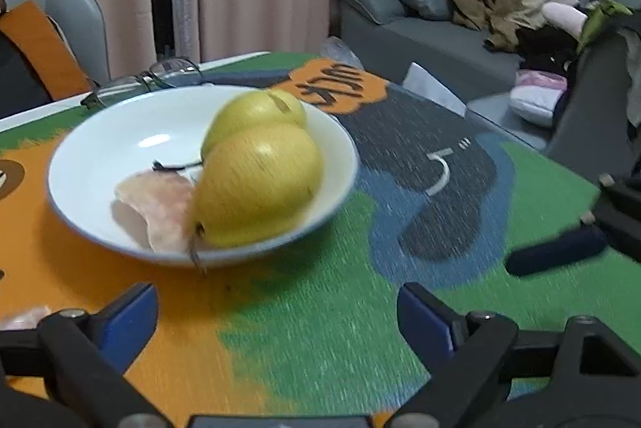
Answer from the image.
Operator: Pick the pear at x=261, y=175 as your reference: is the white plate at x=164, y=127 to the left or to the right in the frame?
Robot: left
Operator: Depth from the camera, the white plate at x=164, y=127 as reference: is the pear farther or closer?
Robot: closer
Operator: I'm curious, is the pear narrower than 0.16 m? Return a boolean.
Robot: true
